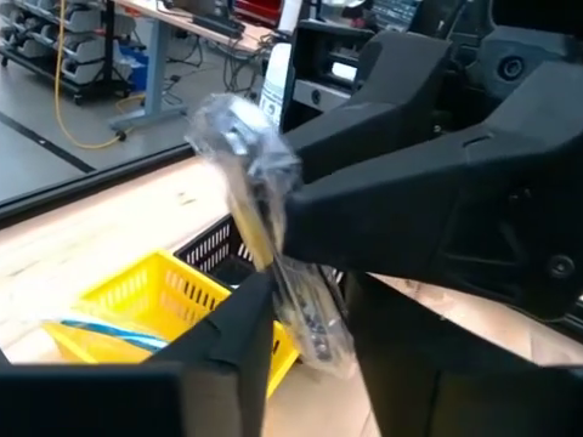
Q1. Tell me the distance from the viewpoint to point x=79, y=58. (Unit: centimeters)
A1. Looks like 253.0 centimeters.

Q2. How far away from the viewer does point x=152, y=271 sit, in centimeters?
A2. The depth is 32.6 centimeters.

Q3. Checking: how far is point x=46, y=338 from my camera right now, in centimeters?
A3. Its depth is about 29.3 centimeters.

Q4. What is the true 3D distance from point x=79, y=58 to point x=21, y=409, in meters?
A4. Approximately 3.043 meters.

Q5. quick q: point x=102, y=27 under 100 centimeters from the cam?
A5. No

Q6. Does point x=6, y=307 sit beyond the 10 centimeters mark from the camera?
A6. Yes

